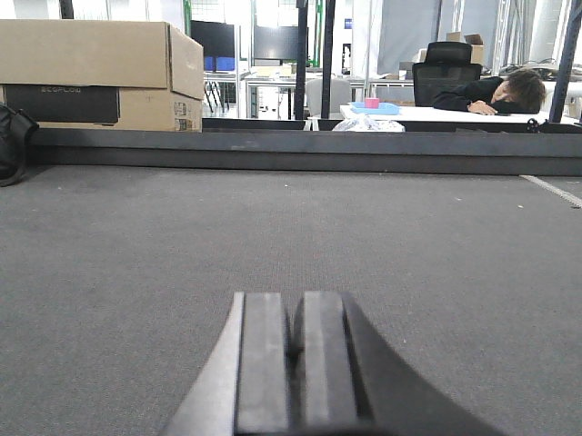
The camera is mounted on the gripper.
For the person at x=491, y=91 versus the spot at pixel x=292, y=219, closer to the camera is the spot at pixel x=292, y=219.
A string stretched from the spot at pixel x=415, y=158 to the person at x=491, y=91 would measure sixty-seven inches.
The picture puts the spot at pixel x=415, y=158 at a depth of thirty-six inches.
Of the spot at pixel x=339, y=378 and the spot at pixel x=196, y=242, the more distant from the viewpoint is the spot at pixel x=196, y=242.
